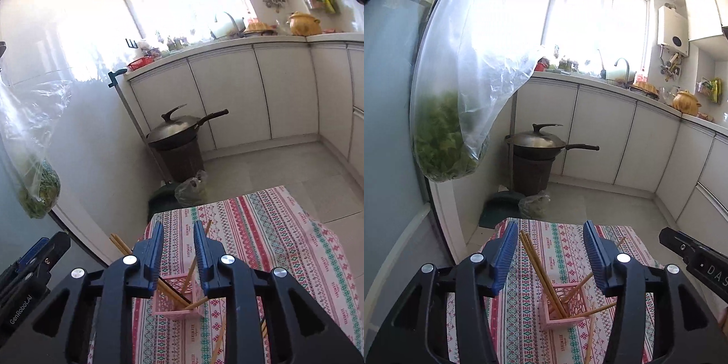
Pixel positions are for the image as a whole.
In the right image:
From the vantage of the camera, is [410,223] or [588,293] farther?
[588,293]

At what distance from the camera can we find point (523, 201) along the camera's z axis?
0.832 m

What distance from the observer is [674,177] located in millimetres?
1014

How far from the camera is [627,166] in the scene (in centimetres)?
117.3

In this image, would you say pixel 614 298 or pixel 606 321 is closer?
pixel 606 321

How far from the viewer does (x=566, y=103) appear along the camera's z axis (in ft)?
3.317

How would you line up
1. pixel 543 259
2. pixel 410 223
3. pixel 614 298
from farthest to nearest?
pixel 543 259, pixel 614 298, pixel 410 223

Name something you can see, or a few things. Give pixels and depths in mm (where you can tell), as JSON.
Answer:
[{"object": "patterned tablecloth", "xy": [566, 243], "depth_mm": 481}, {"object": "lidded wok", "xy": [537, 140], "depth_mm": 877}, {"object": "pink lattice utensil basket", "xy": [566, 308]}]

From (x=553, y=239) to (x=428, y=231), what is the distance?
0.343 meters

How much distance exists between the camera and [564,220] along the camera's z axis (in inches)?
38.72

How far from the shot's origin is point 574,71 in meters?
1.391

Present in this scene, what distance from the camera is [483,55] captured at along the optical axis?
137 millimetres

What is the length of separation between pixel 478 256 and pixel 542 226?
1.560 ft

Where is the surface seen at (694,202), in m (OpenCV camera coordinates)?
(0.904, 0.126, 0.758)

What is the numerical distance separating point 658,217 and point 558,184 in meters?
0.822

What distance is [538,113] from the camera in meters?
1.058

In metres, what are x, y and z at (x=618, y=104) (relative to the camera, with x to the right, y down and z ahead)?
(0.466, -0.501, 0.974)

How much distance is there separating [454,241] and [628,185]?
1246mm
